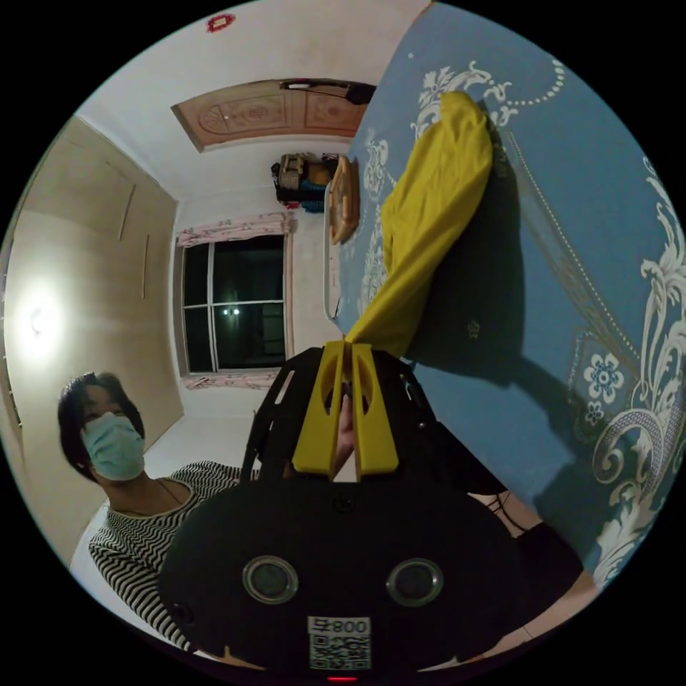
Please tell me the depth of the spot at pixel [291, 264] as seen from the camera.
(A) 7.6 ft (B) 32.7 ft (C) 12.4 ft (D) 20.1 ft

(C) 12.4 ft

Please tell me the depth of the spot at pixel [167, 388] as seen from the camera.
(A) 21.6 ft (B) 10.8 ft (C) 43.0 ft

(B) 10.8 ft

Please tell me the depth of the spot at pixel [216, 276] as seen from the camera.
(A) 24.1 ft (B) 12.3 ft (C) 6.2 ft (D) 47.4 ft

(B) 12.3 ft

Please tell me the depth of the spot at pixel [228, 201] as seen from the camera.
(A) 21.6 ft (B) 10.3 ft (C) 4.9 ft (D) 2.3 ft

(B) 10.3 ft

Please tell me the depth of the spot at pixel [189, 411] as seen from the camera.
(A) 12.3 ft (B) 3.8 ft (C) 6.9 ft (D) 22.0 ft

(A) 12.3 ft

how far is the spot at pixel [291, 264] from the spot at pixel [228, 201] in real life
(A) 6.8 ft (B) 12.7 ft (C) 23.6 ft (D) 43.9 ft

(A) 6.8 ft

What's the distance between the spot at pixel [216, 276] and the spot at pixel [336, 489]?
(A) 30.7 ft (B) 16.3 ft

(B) 16.3 ft

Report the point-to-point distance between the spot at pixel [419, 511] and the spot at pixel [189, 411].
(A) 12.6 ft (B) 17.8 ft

(B) 17.8 ft

